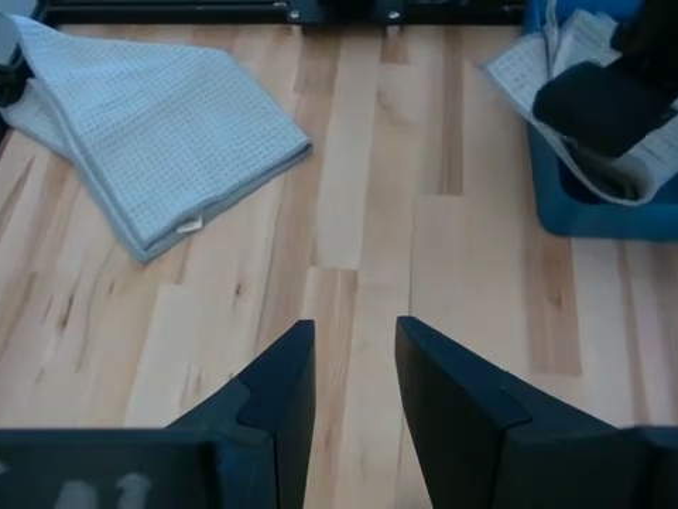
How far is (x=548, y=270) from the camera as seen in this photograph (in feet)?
1.287

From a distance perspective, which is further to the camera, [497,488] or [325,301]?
[325,301]

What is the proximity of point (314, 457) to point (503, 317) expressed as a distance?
18.6cm

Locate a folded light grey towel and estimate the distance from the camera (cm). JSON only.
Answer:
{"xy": [158, 135], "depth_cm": 46.4}

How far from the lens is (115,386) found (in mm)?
367

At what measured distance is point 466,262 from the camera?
39.9 cm

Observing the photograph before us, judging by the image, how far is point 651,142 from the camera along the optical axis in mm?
414

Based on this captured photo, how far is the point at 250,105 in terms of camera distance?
473 mm

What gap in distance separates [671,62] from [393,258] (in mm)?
226

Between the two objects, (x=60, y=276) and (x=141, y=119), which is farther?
(x=141, y=119)

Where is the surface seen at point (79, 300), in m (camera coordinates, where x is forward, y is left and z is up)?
(0.400, 0.236, -0.042)

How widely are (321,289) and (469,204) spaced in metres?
0.155

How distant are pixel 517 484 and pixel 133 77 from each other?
0.552 m

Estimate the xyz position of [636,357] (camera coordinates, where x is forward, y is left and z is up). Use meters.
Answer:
(0.361, -0.227, -0.079)

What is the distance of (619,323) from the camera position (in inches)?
14.65

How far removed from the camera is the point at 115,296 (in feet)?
1.313

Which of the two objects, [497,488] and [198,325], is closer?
[497,488]

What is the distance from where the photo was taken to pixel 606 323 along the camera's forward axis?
0.373 meters
